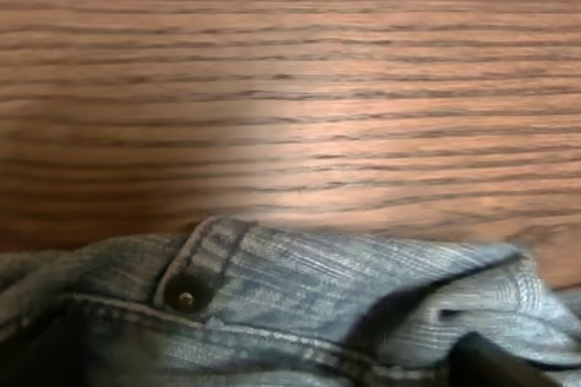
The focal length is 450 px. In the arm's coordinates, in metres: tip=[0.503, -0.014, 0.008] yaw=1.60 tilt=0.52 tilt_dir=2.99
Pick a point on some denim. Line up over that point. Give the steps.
Denim: at (328, 326)
Where the gripper would land: (250, 332)
Gap right in the image ≈ 0.018 m
Gap up in the image ≈ 0.000 m
Image right, in the arm's axes = (cos(yaw), sin(yaw)) = (cos(1.60), sin(1.60)) = (-0.029, 1.000)
Image up, in the arm's axes = (-sin(yaw), cos(yaw)) = (-1.000, -0.029)
Move = gap right * image right + gap up * image up = 0.018 * (-0.029, 1.000) + 0.000 * (-1.000, -0.029) = (-0.001, 0.018) m
New position = tip + move = (0.503, -0.014) + (-0.001, 0.018) = (0.502, 0.004) m
Distance to move = sqrt((-0.001)^2 + 0.018^2) = 0.018 m
Lined up to begin with (within 0.02 m)? 0.018 < 0.02, so yes
